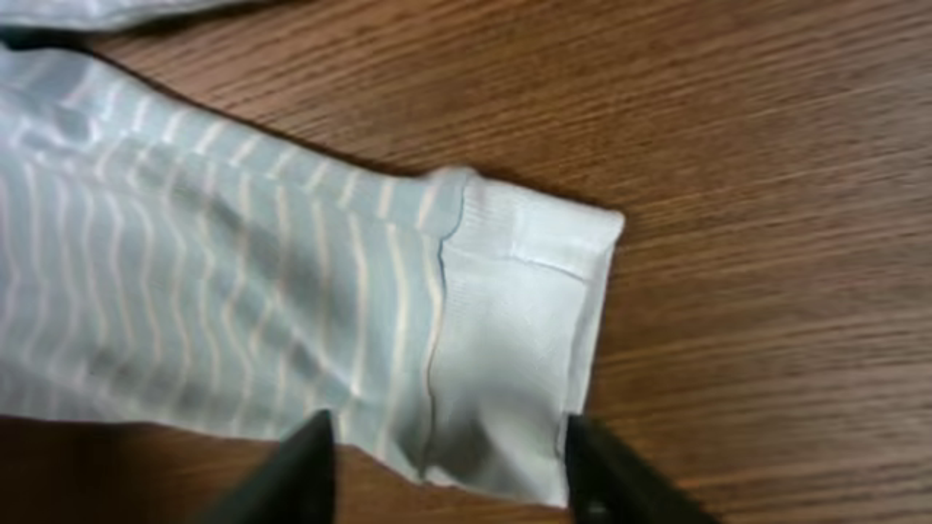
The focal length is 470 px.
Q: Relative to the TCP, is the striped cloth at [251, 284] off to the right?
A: No
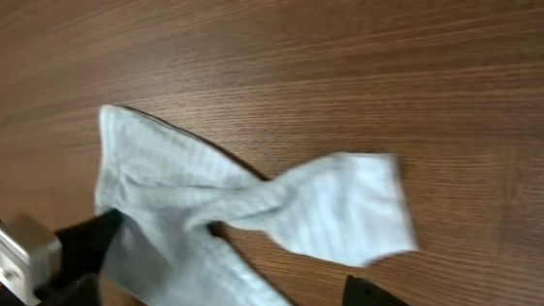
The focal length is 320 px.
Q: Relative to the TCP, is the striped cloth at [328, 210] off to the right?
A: Yes
